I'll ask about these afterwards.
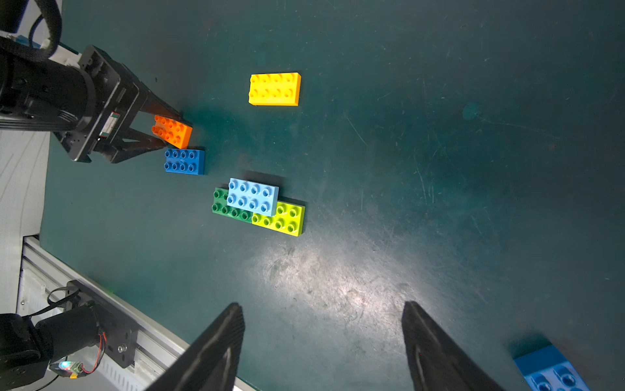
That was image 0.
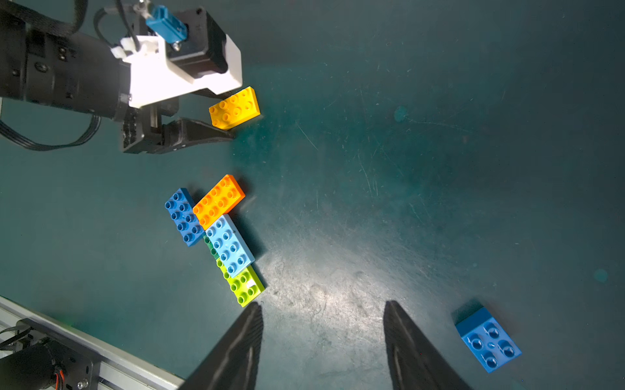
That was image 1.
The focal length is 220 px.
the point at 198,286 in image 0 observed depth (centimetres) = 31.5
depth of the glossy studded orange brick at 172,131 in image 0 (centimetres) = 30.9
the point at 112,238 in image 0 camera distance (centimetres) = 39.6
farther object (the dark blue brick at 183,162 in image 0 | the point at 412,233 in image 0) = dark blue brick at 183,162 in image 0
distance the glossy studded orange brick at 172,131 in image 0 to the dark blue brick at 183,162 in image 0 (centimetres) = 4.1
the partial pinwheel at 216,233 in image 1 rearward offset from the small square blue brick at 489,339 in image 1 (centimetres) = 8.0
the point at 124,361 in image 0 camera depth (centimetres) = 35.6
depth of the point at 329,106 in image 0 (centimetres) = 24.9
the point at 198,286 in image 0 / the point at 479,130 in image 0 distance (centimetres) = 38.0
